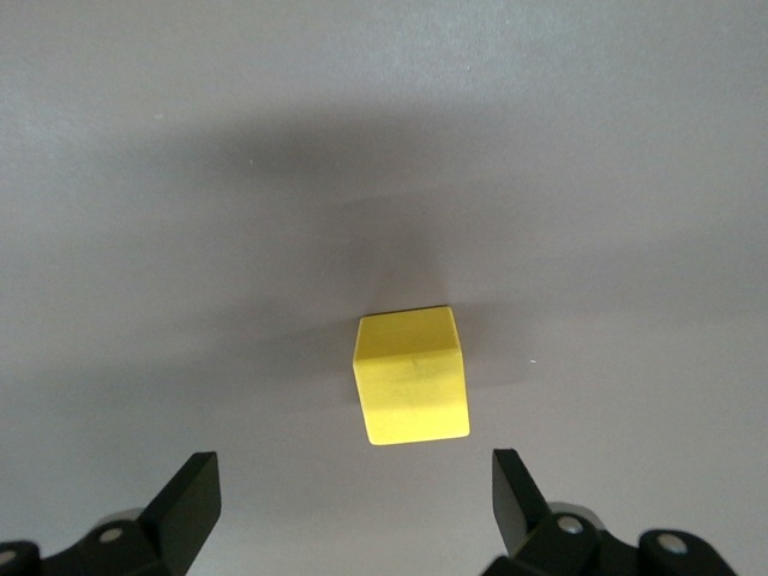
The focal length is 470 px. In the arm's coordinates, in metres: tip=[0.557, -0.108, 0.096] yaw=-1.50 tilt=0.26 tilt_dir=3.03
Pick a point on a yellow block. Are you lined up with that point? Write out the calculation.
Yellow block: at (412, 376)
Where the gripper would land: (366, 385)
Error right in the image ~ 0.020 m
Error up in the image ~ 0.006 m
Image right, in the arm's axes = (cos(yaw), sin(yaw)) = (cos(-1.50), sin(-1.50)) = (0.071, -0.997)
Image up, in the arm's axes = (-sin(yaw), cos(yaw)) = (0.997, 0.071)
Move = error right * image right + error up * image up = 0.020 * (0.071, -0.997) + 0.006 * (0.997, 0.071) = (0.007, -0.020) m
Target = tip + move = (0.557, -0.108) + (0.007, -0.020) = (0.564, -0.128) m
Length of the move = sqrt(0.007**2 + (-0.020)**2) = 0.021 m
Lined up (within 0.02 m)? 0.021 >= 0.02, so no
